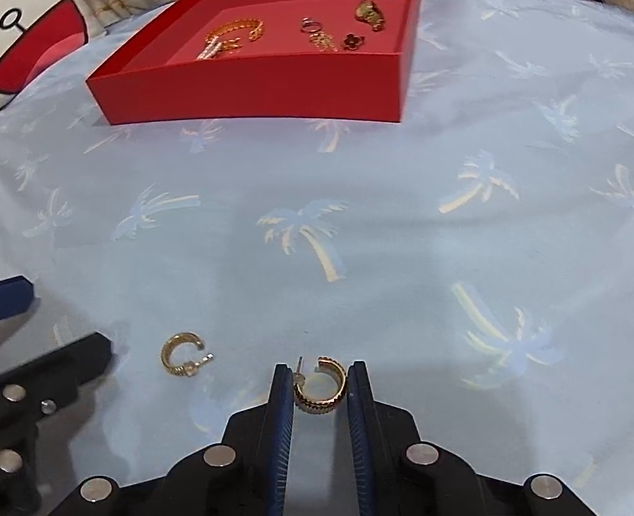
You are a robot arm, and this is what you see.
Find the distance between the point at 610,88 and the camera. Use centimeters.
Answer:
24.1
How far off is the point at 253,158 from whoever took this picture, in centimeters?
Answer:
22.9
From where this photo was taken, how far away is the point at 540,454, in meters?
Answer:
0.105
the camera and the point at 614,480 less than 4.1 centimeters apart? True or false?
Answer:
False
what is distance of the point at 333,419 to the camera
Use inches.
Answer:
4.9
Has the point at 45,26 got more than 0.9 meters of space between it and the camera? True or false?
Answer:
False
